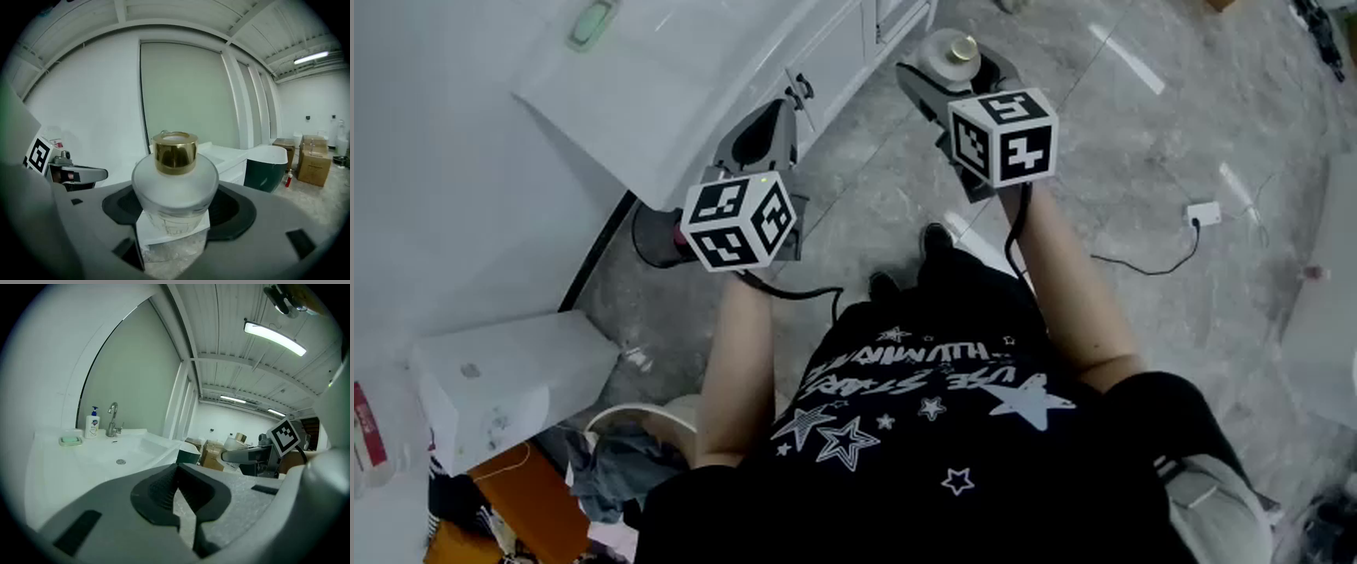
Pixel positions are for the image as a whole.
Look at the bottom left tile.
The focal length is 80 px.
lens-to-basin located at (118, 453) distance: 0.56 meters
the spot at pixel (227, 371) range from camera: 2.17 meters
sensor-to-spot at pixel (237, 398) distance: 3.11 meters
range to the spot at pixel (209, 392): 3.95 meters
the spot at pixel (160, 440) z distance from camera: 0.87 meters
